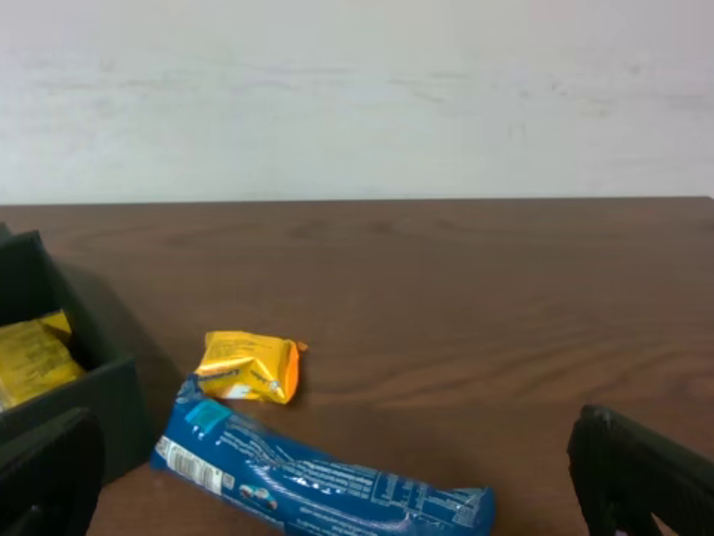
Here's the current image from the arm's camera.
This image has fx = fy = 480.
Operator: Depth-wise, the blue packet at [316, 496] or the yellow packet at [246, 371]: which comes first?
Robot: The blue packet.
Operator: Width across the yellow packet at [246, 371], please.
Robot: Approximately 0.041 m.
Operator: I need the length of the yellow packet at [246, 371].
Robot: Approximately 0.061 m.
